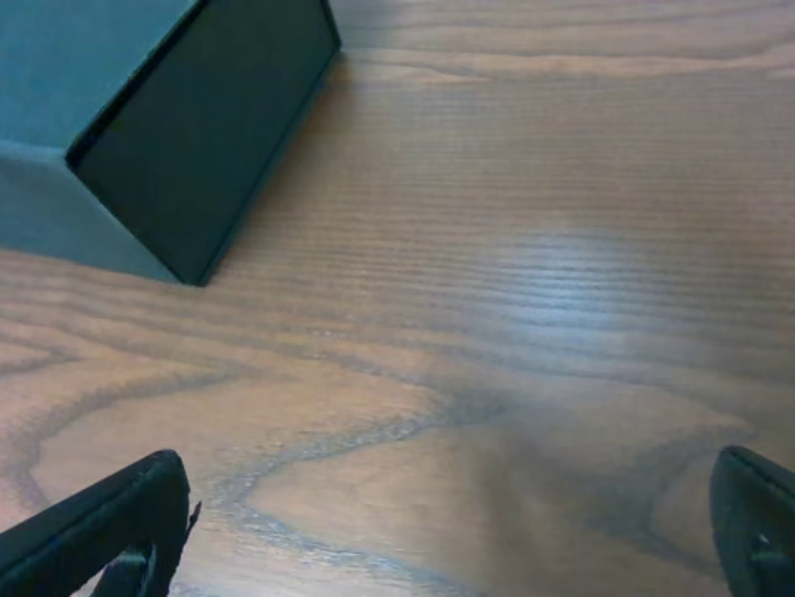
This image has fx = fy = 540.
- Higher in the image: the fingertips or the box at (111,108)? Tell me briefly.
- In the image, the box at (111,108) appears higher than the fingertips.
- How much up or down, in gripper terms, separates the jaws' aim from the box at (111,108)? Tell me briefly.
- It's 5.4 cm up.
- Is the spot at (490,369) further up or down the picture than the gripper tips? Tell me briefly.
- In the picture, the spot at (490,369) appears further up.
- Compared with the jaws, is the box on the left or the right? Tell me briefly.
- I'm going with left.
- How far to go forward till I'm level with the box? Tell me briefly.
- About 12.3 cm along the axis.
